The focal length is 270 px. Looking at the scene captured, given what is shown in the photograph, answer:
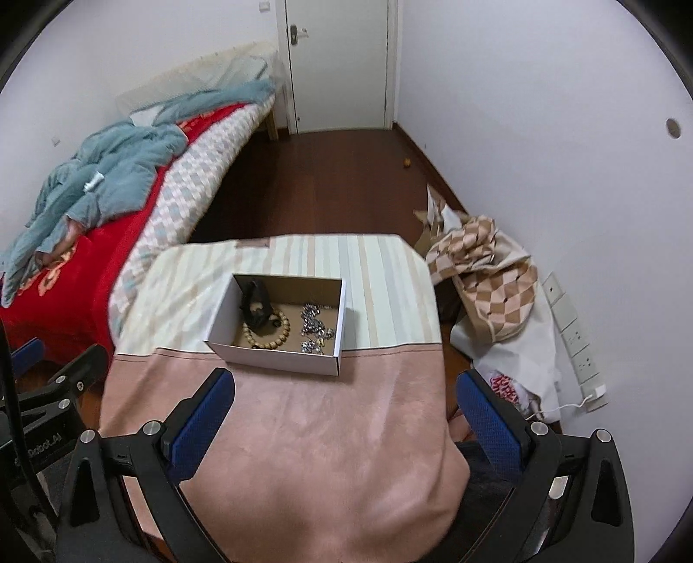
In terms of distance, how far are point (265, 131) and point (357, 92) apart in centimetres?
88.5

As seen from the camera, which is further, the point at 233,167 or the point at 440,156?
the point at 233,167

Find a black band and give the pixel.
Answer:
[256,303]

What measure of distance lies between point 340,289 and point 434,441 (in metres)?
0.256

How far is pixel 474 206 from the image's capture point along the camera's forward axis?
3.652 ft

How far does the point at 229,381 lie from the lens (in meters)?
0.104

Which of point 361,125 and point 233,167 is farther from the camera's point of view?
point 361,125

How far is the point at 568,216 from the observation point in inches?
21.66

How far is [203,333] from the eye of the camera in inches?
15.84

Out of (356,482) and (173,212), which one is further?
(173,212)

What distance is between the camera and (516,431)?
0.212ft

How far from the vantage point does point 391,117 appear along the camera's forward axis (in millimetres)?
2012

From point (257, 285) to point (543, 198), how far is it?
33.93 inches

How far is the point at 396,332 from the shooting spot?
404 mm

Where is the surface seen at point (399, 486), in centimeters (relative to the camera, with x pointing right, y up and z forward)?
(6.9, -24.2, 26.9)

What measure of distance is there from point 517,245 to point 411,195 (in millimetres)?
815

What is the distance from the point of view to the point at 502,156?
804 mm

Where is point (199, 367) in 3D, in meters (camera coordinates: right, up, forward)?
(-0.230, -0.117, 0.367)
